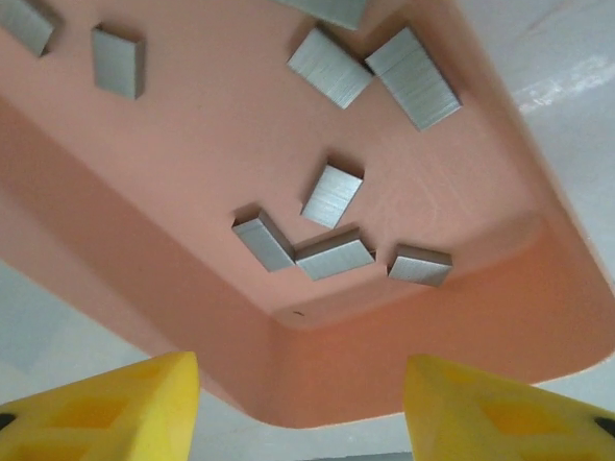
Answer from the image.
1. How much more remote from the camera is the spot at pixel (x=212, y=417) than the spot at pixel (x=436, y=450)? A rough figure will do.
about 8 inches
2. What depth would a depth sensor at the camera report for the spot at pixel (x=547, y=116)? A rough figure will do.
about 4 inches
3. distance camera the spot at pixel (x=519, y=24)
A rough figure will do.
about 4 inches
4. Of the two, the spot at pixel (x=13, y=167) and the spot at pixel (x=301, y=333), which one is farther back?
the spot at pixel (x=301, y=333)
5. the depth at the spot at pixel (x=214, y=309)? A rough figure will do.
about 6 inches
